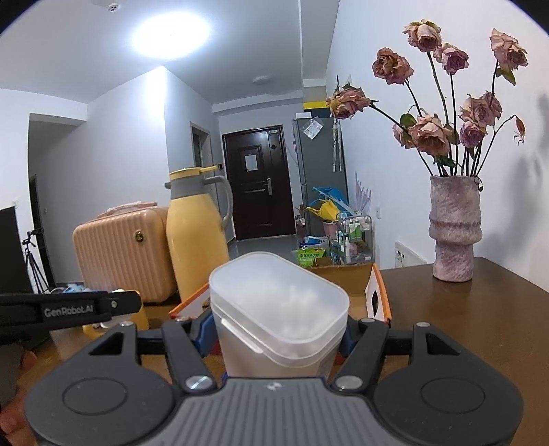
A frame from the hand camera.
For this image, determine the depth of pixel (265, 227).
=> Estimated at 16.4 ft.
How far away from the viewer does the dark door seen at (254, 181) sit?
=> 15.8 ft.
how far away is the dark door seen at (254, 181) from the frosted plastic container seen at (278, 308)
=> 16.1 ft
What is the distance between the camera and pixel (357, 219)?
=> It's roughly 6.7 ft from the lens.
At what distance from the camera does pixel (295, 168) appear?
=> It's about 15.3 ft away.
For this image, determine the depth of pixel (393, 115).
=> Depth: 3.9 ft.
